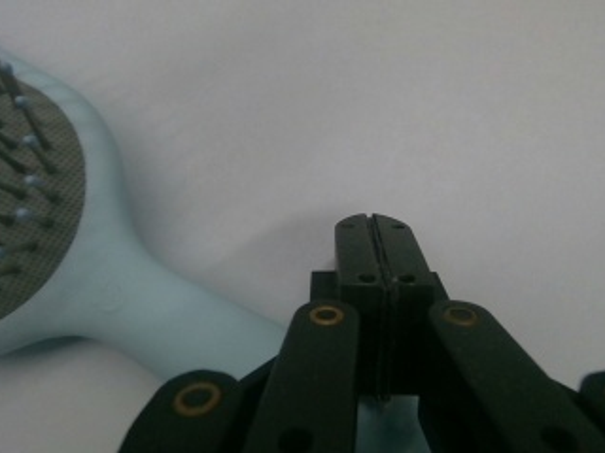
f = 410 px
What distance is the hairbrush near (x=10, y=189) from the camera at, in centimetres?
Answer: 9.9 centimetres.
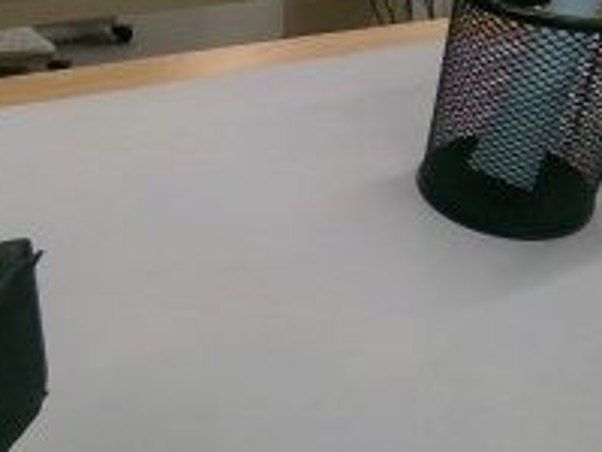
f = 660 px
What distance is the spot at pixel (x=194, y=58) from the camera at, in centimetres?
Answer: 48.7 centimetres.
